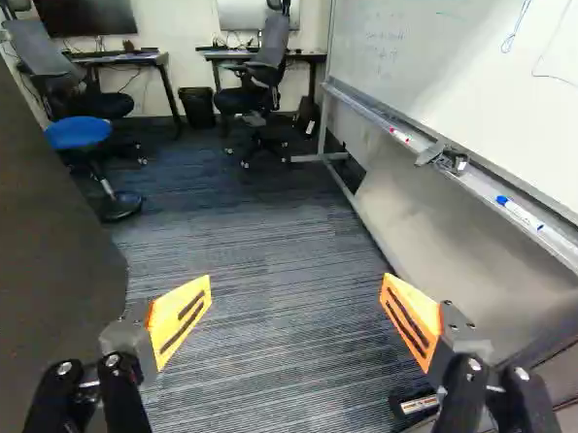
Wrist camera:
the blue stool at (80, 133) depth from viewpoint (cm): 123
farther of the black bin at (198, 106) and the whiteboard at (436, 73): black bin
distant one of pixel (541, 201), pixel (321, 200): pixel (321, 200)
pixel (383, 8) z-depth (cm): 105
